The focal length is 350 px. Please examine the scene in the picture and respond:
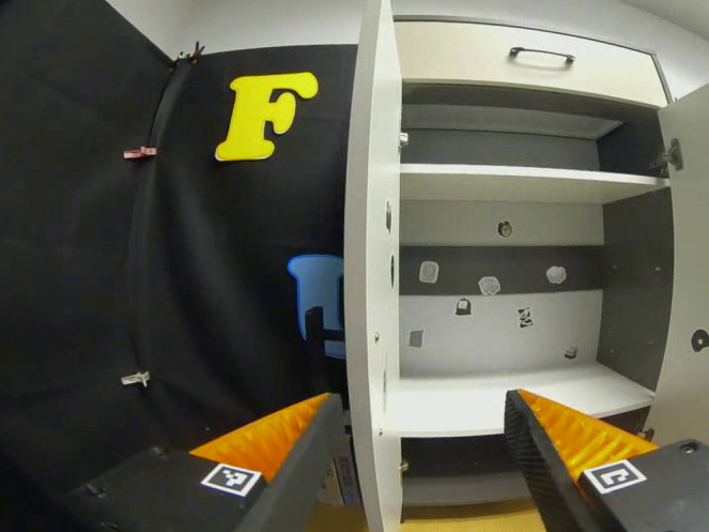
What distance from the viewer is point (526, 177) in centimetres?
44.0

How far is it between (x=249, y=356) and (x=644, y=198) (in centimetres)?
100.6

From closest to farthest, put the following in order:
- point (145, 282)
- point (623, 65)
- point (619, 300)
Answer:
point (623, 65) → point (619, 300) → point (145, 282)

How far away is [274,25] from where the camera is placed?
84.8 centimetres

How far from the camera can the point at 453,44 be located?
0.413m

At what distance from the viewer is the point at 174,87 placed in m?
0.800

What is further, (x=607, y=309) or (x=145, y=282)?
(x=145, y=282)

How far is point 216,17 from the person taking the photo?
0.860 metres

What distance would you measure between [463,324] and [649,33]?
149.2cm

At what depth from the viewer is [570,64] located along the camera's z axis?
0.381m

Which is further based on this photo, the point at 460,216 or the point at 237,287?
the point at 237,287

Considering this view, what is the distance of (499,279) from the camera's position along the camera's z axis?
726 mm

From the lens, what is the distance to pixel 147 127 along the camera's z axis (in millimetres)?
771

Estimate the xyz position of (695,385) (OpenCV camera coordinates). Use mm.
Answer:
(480, 227, 289)

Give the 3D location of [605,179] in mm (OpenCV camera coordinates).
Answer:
(380, -149, 414)

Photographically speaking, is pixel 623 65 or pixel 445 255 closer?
pixel 623 65

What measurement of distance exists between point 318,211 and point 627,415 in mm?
854

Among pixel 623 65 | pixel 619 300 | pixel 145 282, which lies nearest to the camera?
pixel 623 65

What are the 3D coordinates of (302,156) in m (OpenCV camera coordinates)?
(-0.143, -0.307, 0.837)

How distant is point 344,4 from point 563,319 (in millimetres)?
1265

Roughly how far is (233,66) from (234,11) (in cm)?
36.4

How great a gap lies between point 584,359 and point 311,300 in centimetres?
70.0

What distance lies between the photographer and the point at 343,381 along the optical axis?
2.809 ft
